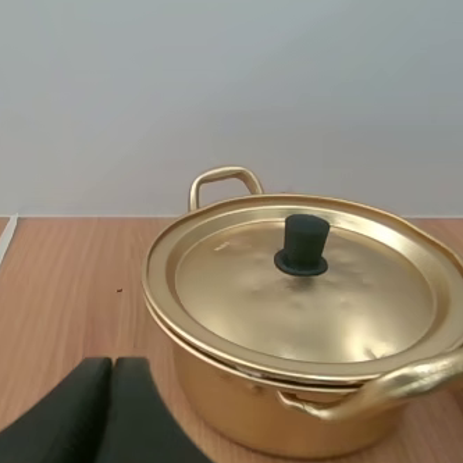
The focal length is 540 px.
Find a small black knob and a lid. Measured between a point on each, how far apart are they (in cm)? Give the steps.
Small black knob: pixel (299, 257), depth ≈ 27.4 cm
Lid: pixel (309, 289), depth ≈ 26.5 cm
Offset in the image plane ≈ 1.6 cm
Depth offset = 27.4 - 26.5 = 0.9 cm
Total distance = √(offset in the image plane² + depth offset²) = √(1.6² + 0.9²) = 1.8 cm
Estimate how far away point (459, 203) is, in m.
0.49
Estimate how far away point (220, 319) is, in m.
0.26
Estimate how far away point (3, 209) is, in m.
0.50
